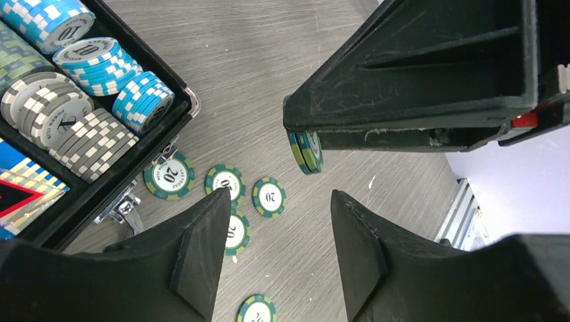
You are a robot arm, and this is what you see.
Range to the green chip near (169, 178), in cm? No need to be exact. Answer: 23cm
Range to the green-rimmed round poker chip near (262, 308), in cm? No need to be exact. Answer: 25cm
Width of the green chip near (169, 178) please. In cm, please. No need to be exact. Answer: 4cm
